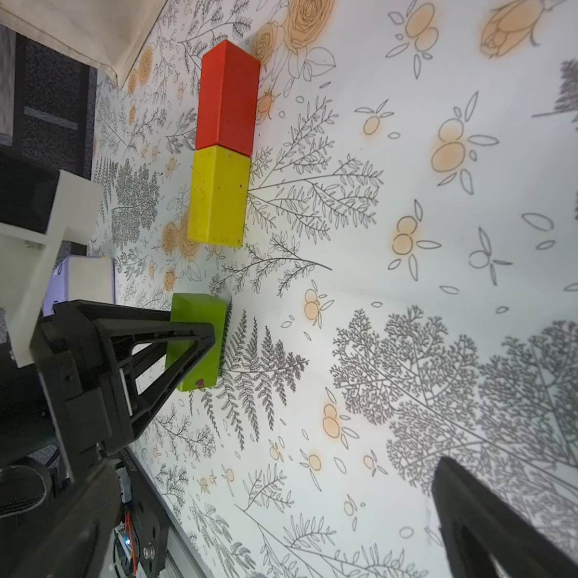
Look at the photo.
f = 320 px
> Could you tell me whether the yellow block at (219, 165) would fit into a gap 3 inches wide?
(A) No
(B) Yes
(B)
